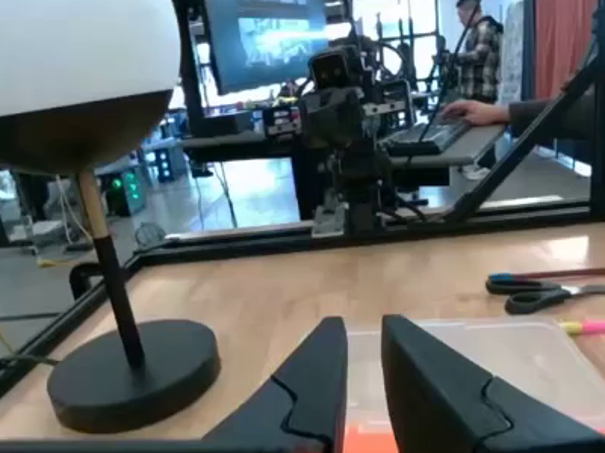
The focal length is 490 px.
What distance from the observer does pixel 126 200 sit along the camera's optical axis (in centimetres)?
438.6

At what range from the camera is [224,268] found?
744 millimetres

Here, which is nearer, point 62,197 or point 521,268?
point 521,268

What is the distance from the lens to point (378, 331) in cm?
49.1

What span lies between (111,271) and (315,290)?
0.270 m

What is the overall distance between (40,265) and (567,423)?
13.315 ft

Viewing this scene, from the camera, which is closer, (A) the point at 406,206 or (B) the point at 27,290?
(A) the point at 406,206

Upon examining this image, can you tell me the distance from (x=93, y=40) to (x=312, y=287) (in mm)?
396

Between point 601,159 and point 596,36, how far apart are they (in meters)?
0.171

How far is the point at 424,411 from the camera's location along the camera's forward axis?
7.6cm

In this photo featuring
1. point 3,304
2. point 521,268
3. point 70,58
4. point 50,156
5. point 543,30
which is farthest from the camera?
point 543,30

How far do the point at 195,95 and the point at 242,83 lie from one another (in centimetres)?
12.5

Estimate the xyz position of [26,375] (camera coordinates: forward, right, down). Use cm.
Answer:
(50.3, -28.5, 15.4)

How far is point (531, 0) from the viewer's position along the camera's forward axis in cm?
379.5

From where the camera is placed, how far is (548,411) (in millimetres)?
63

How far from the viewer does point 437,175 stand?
3.477 ft

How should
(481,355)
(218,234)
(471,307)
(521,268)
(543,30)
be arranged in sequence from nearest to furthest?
(481,355), (471,307), (521,268), (218,234), (543,30)

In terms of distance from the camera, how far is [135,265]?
0.788 metres

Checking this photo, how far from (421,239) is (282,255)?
21.9cm

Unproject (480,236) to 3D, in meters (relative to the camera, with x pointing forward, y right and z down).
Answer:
(0.734, 0.269, 0.015)

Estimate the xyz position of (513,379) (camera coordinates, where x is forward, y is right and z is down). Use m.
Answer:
(0.390, 0.173, 0.126)

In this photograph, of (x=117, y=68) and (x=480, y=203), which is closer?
(x=117, y=68)

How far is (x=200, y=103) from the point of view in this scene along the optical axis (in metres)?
1.287
